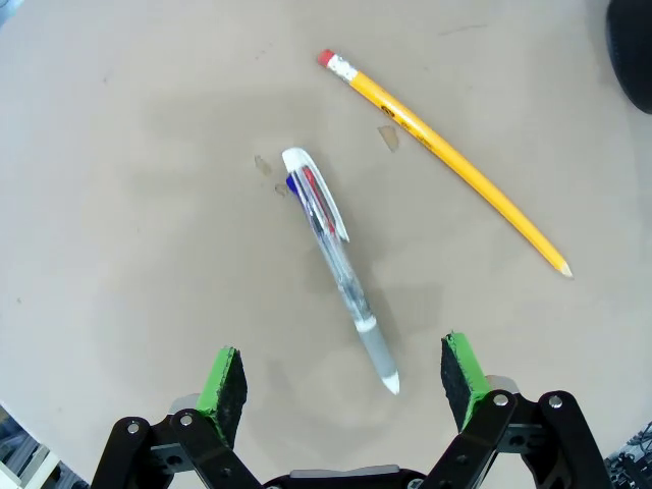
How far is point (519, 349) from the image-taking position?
20.4 centimetres

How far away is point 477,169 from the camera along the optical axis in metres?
0.16

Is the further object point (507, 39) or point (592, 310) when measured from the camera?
point (592, 310)

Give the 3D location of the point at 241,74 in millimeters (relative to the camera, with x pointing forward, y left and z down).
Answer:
(143, 40, -81)

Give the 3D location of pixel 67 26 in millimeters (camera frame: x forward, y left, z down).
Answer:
(122, 135, -119)

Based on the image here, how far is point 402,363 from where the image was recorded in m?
0.20

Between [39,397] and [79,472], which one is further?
[79,472]

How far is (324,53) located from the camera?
13.7 centimetres

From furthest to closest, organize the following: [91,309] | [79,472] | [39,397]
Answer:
[79,472]
[39,397]
[91,309]

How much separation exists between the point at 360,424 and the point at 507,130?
0.19 metres

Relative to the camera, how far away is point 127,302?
0.18 m

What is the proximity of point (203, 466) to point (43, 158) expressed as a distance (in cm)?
17.4

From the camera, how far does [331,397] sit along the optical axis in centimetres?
20.8

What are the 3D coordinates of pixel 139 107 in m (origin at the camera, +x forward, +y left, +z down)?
(0.144, 0.090, -0.072)

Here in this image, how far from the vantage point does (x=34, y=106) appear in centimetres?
13.5

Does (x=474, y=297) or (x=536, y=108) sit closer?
(x=536, y=108)

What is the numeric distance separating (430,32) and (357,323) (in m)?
0.14

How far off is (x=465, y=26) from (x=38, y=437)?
43.1cm

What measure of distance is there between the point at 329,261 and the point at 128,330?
0.402 ft

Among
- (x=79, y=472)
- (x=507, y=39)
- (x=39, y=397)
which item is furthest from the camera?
(x=79, y=472)

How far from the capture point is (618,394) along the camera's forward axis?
236 millimetres

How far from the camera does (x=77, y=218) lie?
6.31 inches
